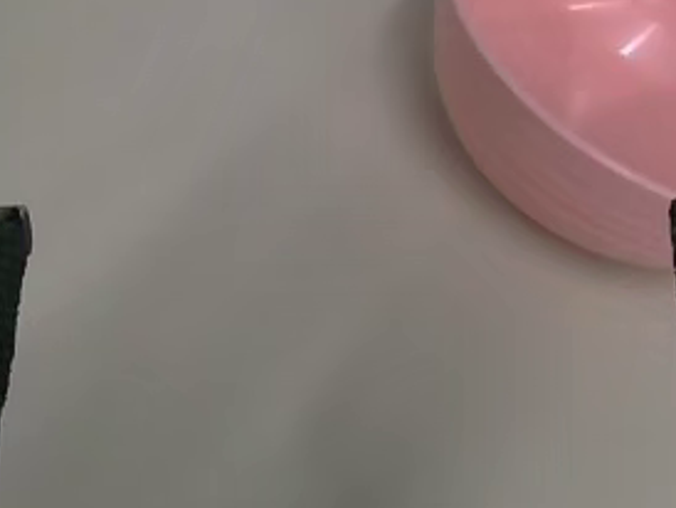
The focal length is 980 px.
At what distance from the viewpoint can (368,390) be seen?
0.767 ft

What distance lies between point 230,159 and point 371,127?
46 millimetres

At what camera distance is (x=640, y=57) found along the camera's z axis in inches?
12.95

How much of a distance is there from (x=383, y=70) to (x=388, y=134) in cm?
2.6

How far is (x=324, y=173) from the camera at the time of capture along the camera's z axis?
27.0 cm

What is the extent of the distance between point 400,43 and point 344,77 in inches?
1.11

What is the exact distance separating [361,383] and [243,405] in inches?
1.16

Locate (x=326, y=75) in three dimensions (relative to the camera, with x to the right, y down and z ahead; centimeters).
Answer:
(-0.3, -5.4, 29.2)

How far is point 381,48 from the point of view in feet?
1.00

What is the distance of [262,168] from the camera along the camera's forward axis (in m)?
0.27

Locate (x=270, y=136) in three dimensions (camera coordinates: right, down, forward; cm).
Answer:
(-1.9, -3.3, 27.2)

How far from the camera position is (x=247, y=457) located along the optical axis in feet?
0.70

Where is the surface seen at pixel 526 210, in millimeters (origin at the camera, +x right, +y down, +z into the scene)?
(50, -12, 266)

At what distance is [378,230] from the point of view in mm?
263

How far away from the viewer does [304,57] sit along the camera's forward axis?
294mm

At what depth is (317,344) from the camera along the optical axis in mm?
237
